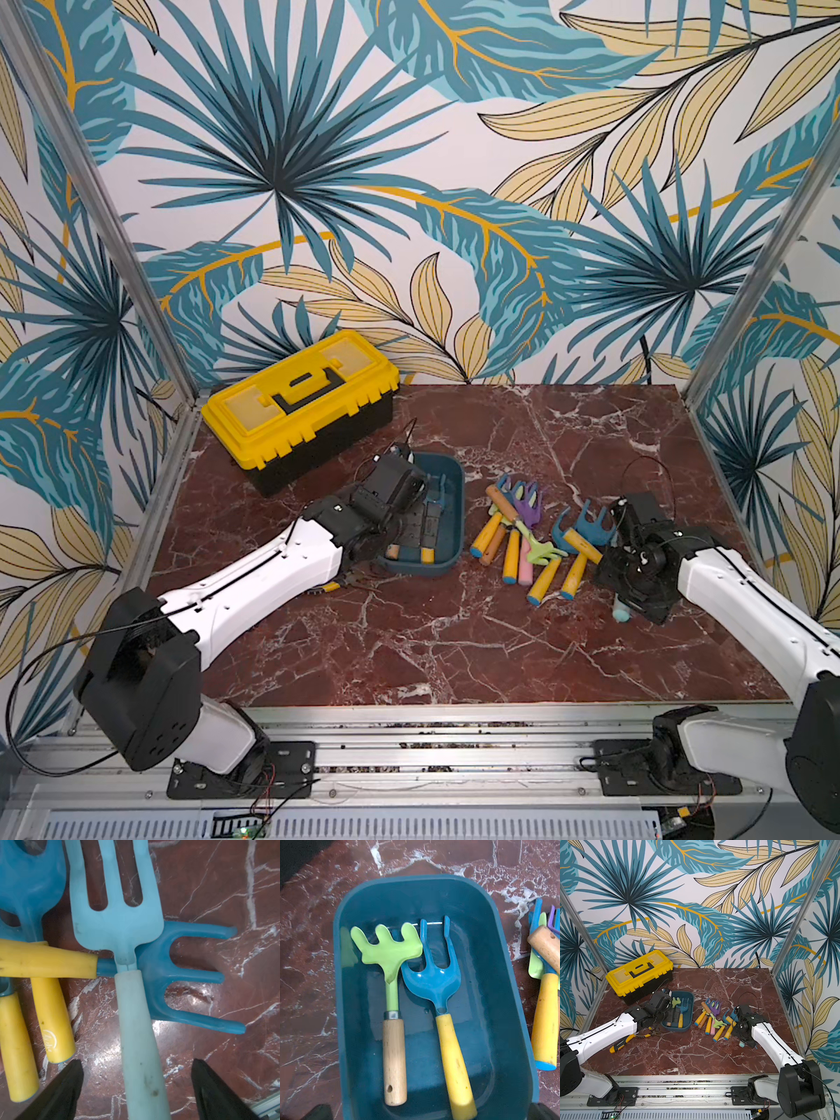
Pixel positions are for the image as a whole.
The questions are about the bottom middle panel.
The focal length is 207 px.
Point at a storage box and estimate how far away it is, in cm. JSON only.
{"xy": [495, 971], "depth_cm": 22.1}
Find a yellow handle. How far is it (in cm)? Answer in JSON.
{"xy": [455, 1067], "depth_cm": 20.9}
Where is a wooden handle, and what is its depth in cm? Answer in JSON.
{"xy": [394, 1061], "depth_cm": 20.8}
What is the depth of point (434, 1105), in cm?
22.3
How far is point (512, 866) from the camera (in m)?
0.314
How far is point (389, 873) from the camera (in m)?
0.289
